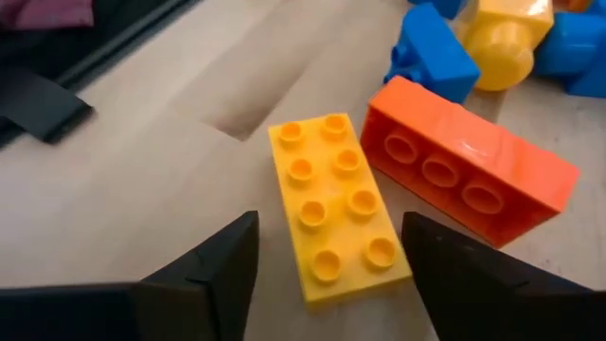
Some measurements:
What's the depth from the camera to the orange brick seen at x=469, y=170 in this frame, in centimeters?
9.7 centimeters from the camera.

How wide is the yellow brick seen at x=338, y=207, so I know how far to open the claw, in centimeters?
Just about 3.1 centimeters.

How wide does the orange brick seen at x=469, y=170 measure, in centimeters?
Somewhere near 3.6 centimeters.

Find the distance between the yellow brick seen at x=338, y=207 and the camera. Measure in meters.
About 0.100 meters from the camera.

